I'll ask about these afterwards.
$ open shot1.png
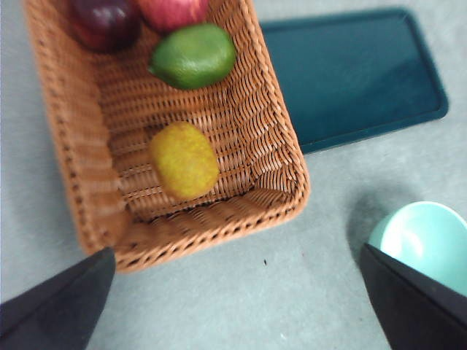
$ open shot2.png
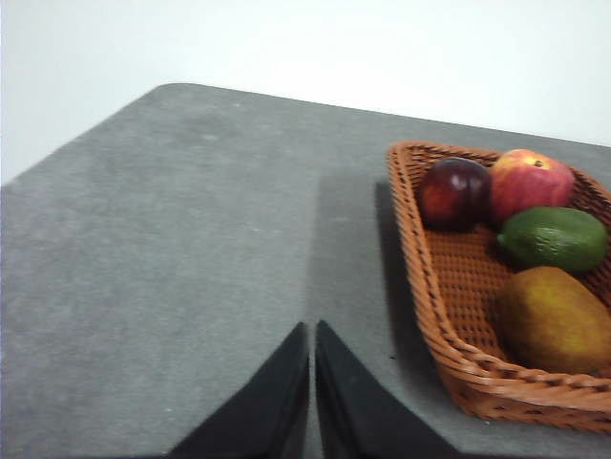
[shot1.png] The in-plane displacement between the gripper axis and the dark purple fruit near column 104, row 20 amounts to 11.6 centimetres left and 9.5 centimetres up.
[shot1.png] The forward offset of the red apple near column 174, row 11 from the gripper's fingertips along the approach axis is 22.7 centimetres.
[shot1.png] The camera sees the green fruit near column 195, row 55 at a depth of 30.1 centimetres.
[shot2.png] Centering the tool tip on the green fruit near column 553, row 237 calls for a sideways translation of 17.9 centimetres right.
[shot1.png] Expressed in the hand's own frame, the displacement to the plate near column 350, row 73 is 13.7 centimetres right, 4.5 centimetres up and 32.6 centimetres forward.
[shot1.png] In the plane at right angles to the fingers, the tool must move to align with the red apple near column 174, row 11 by 5.9 centimetres left and 10.5 centimetres up.
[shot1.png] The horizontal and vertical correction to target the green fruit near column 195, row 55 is 4.1 centimetres left and 6.7 centimetres up.
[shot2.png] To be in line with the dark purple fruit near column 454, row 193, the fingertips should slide 11.8 centimetres right.
